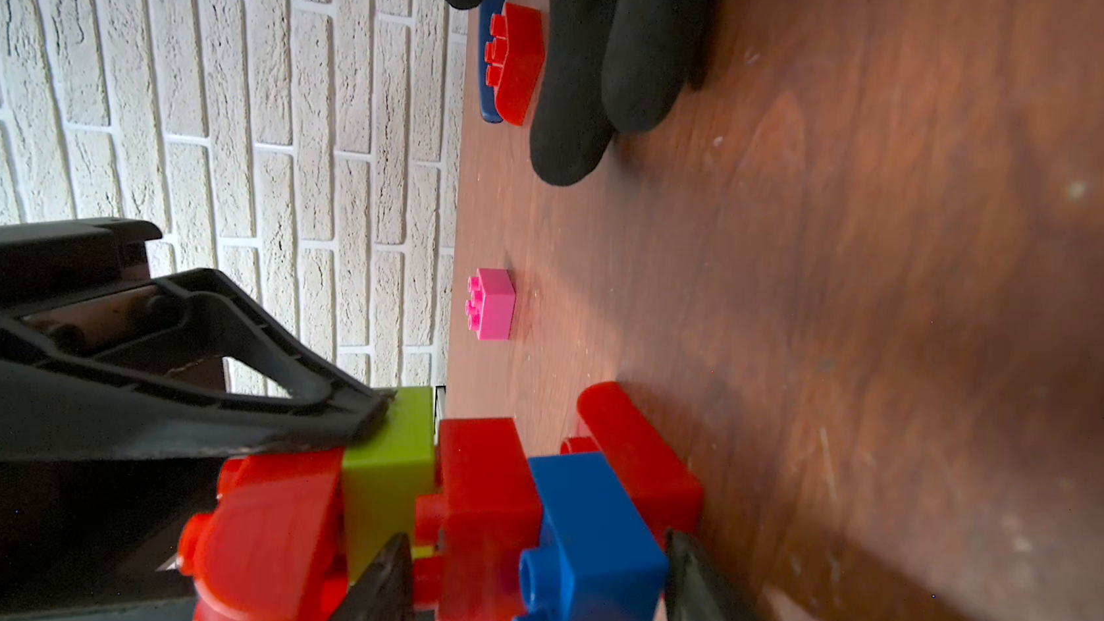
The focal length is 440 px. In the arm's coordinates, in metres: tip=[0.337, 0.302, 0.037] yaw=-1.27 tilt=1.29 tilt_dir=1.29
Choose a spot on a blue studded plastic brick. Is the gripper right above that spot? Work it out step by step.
Blue studded plastic brick: pixel (592, 576)
Where the gripper would land: (547, 560)
Gap right in the image ≈ 0.022 m
Gap up in the image ≈ 0.006 m, ignoring height (the point only appears below the landing spot because of the viewpoint)
Image right, in the arm's axes = (cos(yaw), sin(yaw)) = (cos(-1.27), sin(-1.27)) = (0.296, -0.955)
Image up, in the arm's axes = (-sin(yaw), cos(yaw)) = (0.955, 0.296)
Move = gap right * image right + gap up * image up = 0.022 * (0.296, -0.955) + 0.006 * (0.955, 0.296) = (0.012, -0.019) m
Goal = tip + move = (0.337, 0.302) + (0.012, -0.019) = (0.349, 0.283) m
Distance to move = sqrt(0.012^2 + (-0.019)^2) = 0.022 m
Lined up (within 0.02 m)? 0.022 >= 0.02, so no
